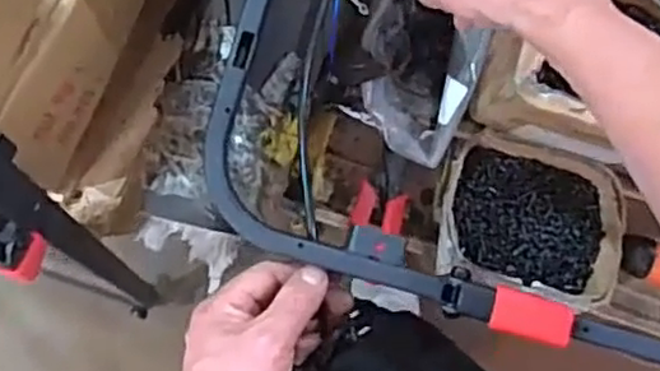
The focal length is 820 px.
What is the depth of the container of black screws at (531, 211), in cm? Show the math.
Edges: (437, 197), (621, 245)
Real span ≈ 17.7 cm
Span in pixels = √((621 - 437)² + (245 - 197)²) = 190 px
Distance = focal length × real span / span in pixels = 820 × 17.7 / 190 = 76.4 cm
